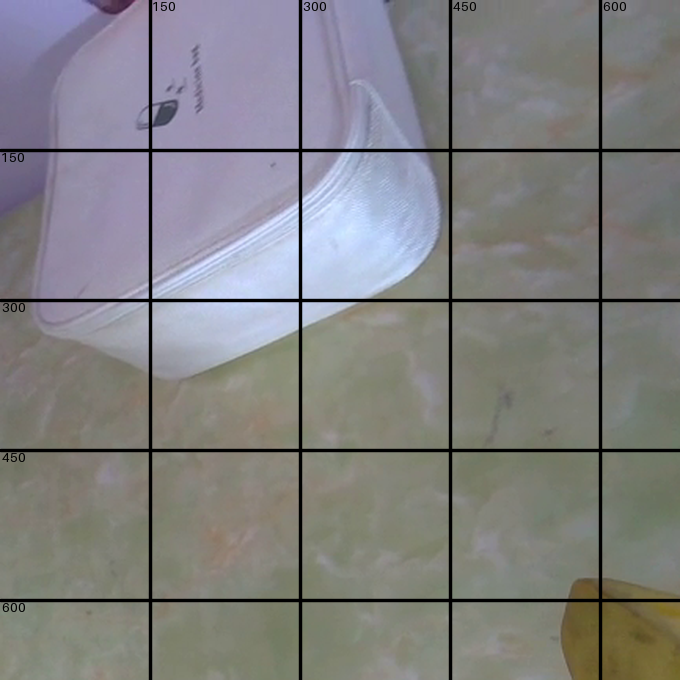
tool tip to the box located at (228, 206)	0.230 m
